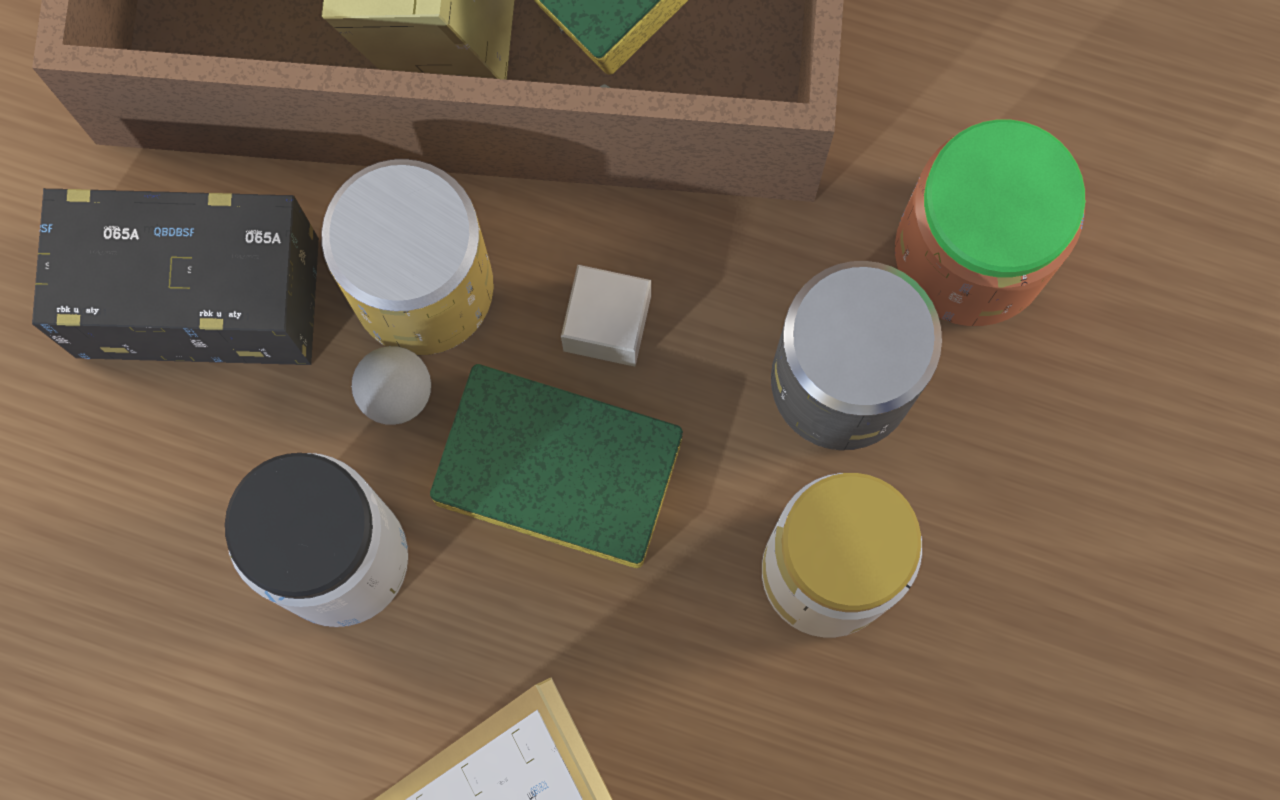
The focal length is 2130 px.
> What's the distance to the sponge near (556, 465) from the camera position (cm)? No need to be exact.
~107 centimeters
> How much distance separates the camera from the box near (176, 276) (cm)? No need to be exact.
~103 centimeters
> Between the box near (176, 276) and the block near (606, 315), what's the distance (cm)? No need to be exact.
~21 centimeters
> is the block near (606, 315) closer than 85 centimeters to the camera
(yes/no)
no
